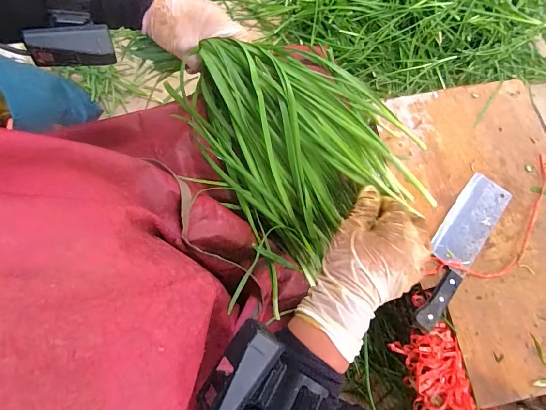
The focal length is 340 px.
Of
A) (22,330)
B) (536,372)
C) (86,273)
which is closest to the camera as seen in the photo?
(22,330)

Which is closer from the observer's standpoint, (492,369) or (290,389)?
(290,389)

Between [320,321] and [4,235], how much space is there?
21.7 cm

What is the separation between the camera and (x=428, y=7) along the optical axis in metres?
0.817

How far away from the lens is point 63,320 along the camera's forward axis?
0.637ft

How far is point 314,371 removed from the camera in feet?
0.888

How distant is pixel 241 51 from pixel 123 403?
316 millimetres

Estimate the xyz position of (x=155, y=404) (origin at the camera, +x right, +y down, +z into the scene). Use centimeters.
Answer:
(-6.9, 11.7, 22.0)

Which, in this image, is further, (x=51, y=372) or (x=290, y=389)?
(x=290, y=389)

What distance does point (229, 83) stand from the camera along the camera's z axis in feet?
1.160

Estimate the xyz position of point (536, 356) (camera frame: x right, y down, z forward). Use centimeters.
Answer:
(39.6, 22.5, 49.6)

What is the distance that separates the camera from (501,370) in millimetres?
492

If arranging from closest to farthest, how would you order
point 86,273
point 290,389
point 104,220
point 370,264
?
point 86,273 < point 104,220 < point 290,389 < point 370,264

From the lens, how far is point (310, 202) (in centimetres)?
36.3

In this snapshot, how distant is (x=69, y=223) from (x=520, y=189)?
0.642m

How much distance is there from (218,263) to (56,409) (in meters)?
0.195

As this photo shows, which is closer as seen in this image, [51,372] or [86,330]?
[51,372]

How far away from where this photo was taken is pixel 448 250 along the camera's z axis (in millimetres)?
527

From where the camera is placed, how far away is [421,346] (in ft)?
1.642

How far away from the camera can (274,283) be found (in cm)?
40.9

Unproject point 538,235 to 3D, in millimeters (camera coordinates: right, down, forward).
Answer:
(439, 49, 527)

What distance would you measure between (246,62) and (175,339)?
26.7 cm

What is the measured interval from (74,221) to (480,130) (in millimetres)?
628
